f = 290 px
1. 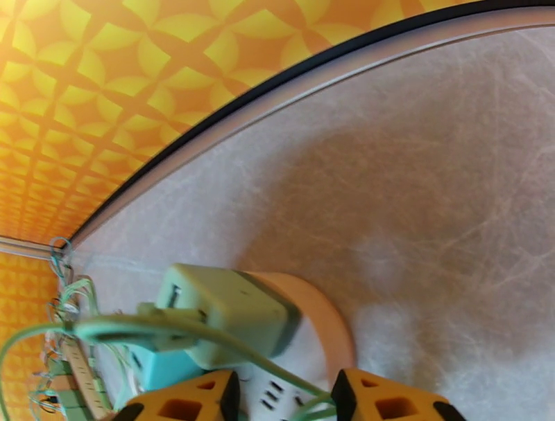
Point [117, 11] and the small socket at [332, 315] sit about 22.1 cm from each other.
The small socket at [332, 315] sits 13.5 cm from the camera.
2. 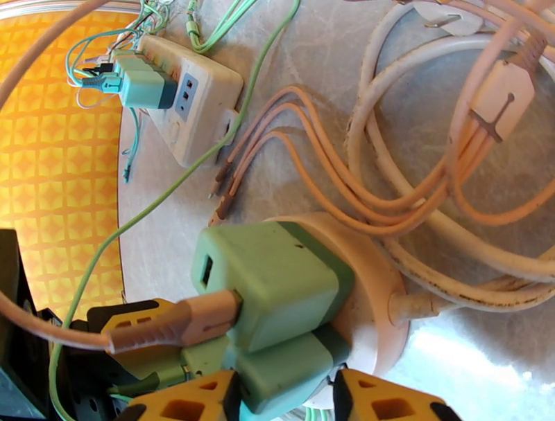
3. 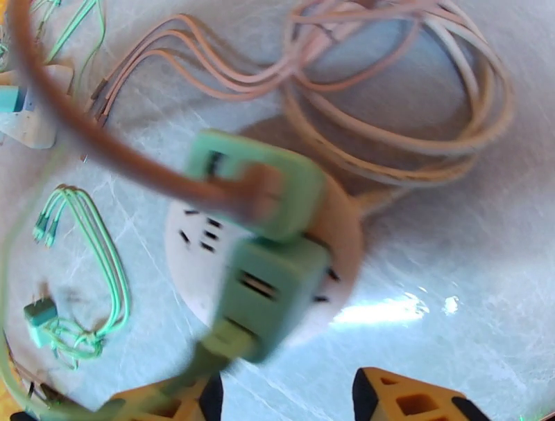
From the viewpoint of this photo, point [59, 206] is 20.6 cm away.
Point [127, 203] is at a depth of 18.3 cm.
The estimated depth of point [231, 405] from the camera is 19.1 cm.
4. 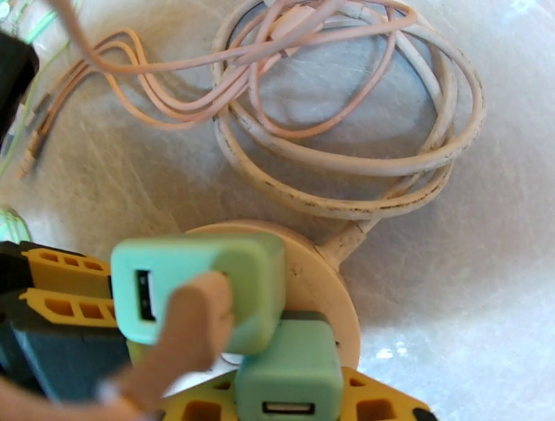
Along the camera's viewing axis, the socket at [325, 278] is 10.0 cm out.
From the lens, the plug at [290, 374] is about 5.9 cm away.
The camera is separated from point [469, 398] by 12.9 cm.
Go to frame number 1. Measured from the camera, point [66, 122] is 20.4 cm away.
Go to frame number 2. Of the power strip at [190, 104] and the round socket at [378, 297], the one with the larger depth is the power strip.
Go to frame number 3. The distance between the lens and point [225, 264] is 13.7 cm.
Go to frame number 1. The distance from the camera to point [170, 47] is 16.1 cm.
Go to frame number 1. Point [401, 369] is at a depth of 11.7 cm.
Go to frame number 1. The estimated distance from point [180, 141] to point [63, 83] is 14.1 cm.
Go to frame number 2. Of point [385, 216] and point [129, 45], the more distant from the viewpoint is point [129, 45].
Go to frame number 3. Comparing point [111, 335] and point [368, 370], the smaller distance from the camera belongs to point [368, 370].
